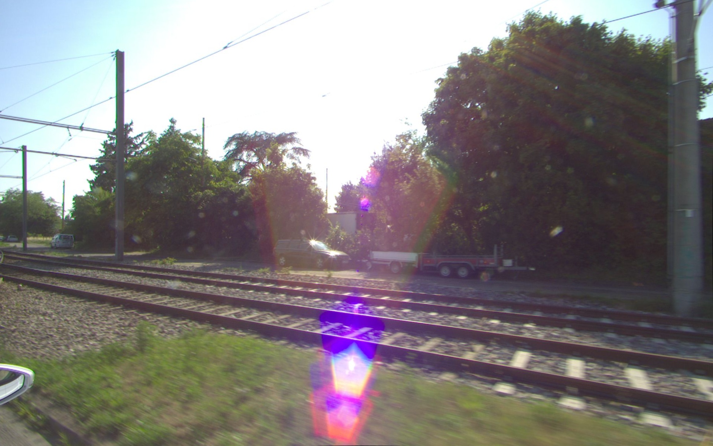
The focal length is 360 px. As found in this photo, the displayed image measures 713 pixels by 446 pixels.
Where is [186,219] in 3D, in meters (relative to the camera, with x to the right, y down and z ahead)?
(-13.66, -0.80, 29.27)

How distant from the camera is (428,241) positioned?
56.6 ft

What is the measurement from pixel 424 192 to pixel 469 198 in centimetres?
195

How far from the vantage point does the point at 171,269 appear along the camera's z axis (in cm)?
1671

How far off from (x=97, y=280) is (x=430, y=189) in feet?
42.2

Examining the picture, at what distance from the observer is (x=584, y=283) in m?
13.9

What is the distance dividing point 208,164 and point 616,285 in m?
28.2

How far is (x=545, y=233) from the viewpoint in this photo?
14.3 m

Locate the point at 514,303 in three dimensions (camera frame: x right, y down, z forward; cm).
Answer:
(374, 168, 867)

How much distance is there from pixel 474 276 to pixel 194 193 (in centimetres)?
2267

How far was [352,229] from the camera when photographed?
2418cm

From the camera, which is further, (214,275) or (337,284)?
(214,275)

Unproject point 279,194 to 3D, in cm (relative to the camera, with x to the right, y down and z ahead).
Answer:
(-545, -237, 2568)

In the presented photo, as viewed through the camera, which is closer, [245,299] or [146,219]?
[245,299]

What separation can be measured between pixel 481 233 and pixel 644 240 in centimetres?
611

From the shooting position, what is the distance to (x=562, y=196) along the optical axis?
14.5 m

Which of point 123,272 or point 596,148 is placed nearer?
point 596,148

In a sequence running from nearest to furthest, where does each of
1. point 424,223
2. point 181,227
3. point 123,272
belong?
point 123,272 < point 424,223 < point 181,227

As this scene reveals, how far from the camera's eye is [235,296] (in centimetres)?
888

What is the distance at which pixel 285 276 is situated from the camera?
552 inches

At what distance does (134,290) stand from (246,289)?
328cm

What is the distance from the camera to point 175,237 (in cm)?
3138

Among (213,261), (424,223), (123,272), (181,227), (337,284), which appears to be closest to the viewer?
(337,284)
